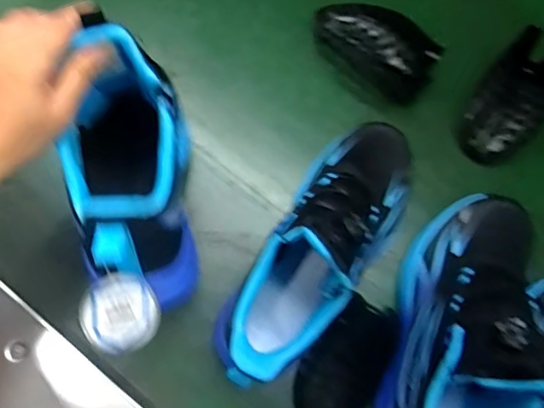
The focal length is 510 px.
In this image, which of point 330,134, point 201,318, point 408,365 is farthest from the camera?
point 330,134

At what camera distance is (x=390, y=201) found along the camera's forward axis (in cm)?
47.6

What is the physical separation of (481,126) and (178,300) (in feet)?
1.23

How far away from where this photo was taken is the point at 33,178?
0.50 metres

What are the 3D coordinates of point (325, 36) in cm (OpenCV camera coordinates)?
(5.9, -18.5, 57.2)

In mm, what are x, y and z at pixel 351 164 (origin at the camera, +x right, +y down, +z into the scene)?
(72, -36, 473)

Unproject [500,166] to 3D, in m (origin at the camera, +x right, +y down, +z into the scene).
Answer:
(0.236, -0.038, 0.550)

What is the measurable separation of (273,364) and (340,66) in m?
0.34

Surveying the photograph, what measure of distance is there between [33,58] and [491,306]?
376mm

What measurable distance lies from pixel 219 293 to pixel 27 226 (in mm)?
198

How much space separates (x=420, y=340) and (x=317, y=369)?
0.09 meters

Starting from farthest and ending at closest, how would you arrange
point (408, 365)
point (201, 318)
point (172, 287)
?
point (201, 318), point (408, 365), point (172, 287)

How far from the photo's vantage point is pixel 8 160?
0.32 meters

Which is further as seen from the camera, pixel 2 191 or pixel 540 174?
pixel 540 174

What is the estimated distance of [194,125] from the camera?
549mm

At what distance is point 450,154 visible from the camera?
0.55m

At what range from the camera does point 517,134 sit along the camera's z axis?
0.56m

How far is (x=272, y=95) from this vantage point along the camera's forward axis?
55.5 centimetres

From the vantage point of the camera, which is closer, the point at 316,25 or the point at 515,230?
the point at 515,230

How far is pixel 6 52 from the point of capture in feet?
1.02

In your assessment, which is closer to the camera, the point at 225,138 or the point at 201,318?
the point at 201,318

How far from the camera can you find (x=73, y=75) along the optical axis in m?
0.32

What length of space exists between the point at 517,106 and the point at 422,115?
0.329 ft
